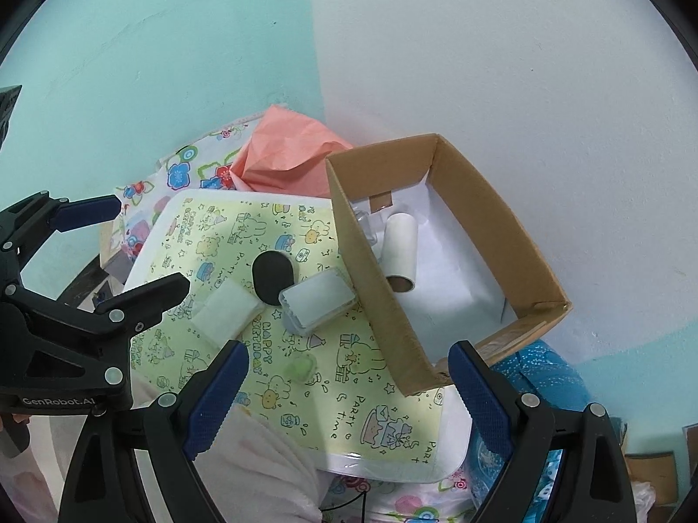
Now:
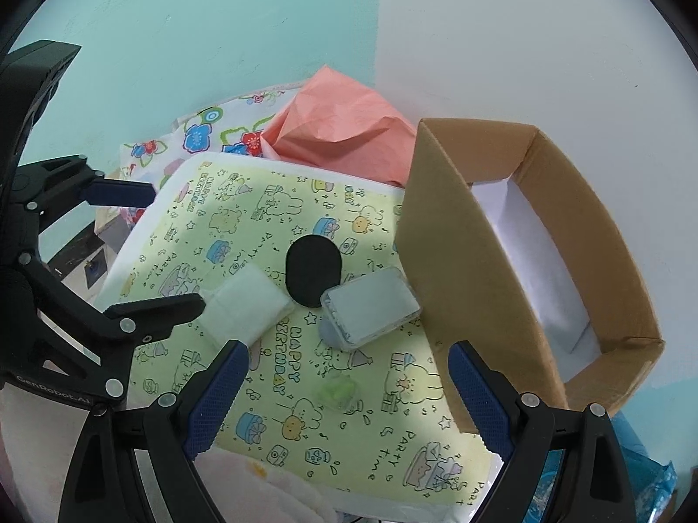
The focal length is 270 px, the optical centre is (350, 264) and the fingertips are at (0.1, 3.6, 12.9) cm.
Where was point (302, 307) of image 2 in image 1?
[269, 306]
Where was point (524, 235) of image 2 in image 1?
[448, 225]
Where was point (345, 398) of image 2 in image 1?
[306, 372]
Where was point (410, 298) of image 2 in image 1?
[347, 290]
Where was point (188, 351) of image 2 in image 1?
[190, 350]
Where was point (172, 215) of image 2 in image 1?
[166, 247]
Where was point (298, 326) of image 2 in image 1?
[267, 321]
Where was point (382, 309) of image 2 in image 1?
[326, 300]
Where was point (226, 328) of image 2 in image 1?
[215, 328]
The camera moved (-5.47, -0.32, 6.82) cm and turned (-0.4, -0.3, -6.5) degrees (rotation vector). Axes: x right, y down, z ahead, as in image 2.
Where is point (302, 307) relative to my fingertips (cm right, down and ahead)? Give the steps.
Match in image 1: (269, 306)
Lens distortion: too large to triangulate
Estimated depth: about 22.7 cm
Right of the camera: about -4.2 cm
Down from the camera: about 3.7 cm
From the fingertips = (right, down, depth) - fingertips = (-4.2, 3.7, 22.7) - (0.1, 3.6, 12.9) = (-4.3, 0.1, 9.8) cm
Between the fingers? no
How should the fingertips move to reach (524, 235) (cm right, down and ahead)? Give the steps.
Match in image 1: (448, 225)
Lens distortion: too large to triangulate
Estimated depth: about 22.0 cm
Right of the camera: about 16.7 cm
Down from the camera: about -2.9 cm
From the fingertips = (right, down, depth) - fingertips = (16.7, -2.9, 22.0) - (0.1, 3.6, 12.9) = (16.6, -6.5, 9.1) cm
Between the fingers? no
